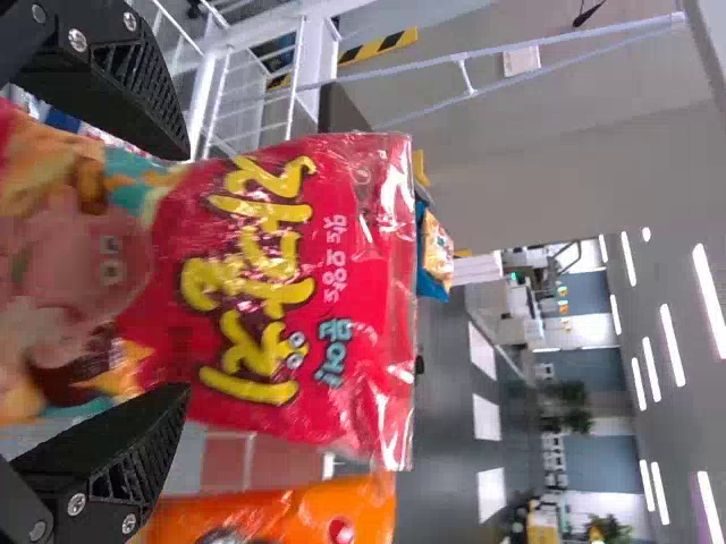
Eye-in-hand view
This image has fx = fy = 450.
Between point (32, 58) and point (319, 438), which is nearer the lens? point (32, 58)
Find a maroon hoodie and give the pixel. Not in this picture.
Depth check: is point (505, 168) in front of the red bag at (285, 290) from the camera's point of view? No.
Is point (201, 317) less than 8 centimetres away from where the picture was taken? No.
